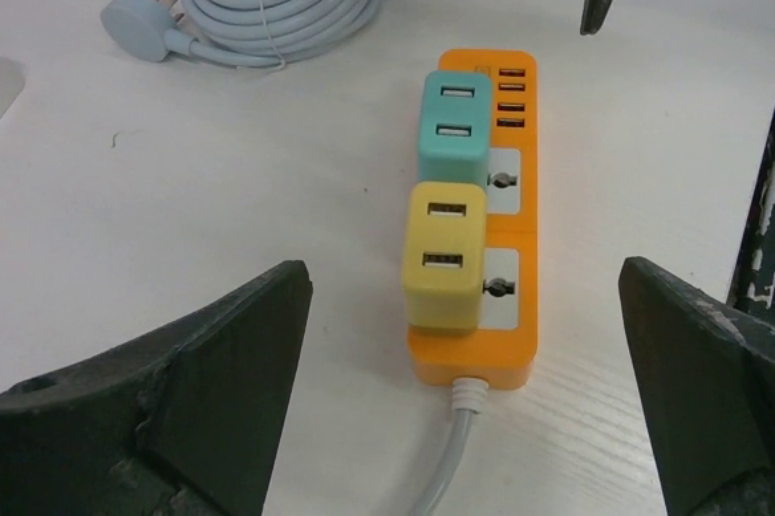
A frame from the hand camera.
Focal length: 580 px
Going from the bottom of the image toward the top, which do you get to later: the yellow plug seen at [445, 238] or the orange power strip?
the yellow plug
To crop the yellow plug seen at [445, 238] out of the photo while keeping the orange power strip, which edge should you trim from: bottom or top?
top
